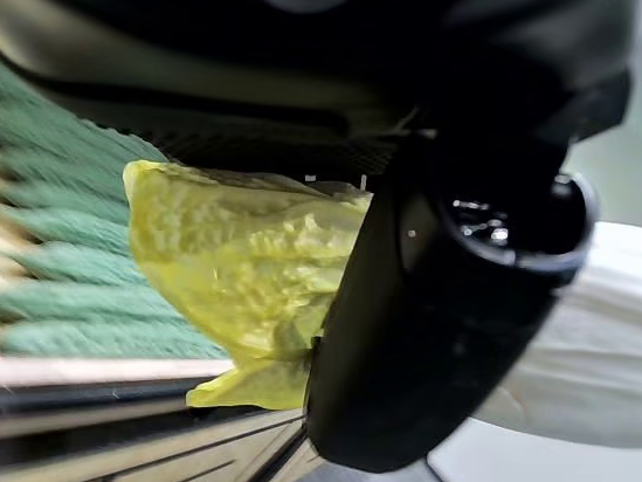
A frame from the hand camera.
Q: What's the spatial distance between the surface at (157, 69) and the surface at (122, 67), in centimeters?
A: 0.5cm.
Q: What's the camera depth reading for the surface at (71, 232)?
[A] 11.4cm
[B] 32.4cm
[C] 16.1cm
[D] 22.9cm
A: B
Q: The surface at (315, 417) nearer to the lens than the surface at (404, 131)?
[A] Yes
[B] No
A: B
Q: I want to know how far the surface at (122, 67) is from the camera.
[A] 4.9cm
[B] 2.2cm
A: A
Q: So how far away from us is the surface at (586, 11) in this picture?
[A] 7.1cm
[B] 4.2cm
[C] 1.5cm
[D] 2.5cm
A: B
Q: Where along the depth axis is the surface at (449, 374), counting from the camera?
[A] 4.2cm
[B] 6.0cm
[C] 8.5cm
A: B
